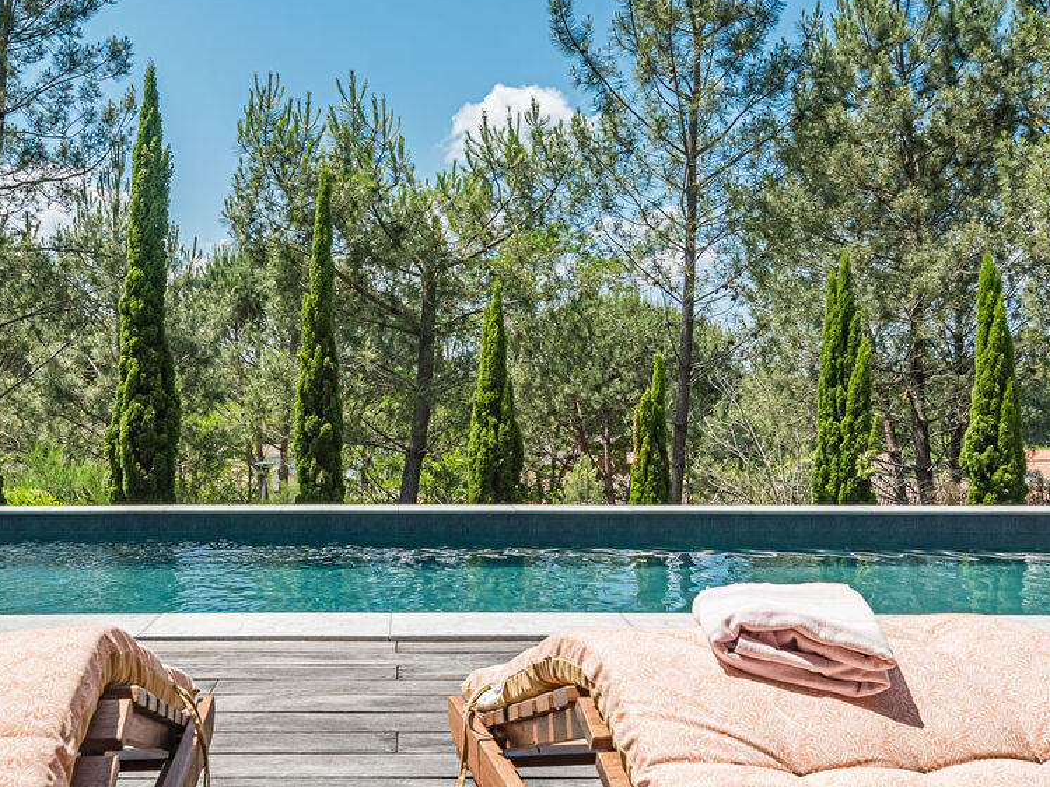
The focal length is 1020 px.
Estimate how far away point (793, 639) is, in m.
1.765
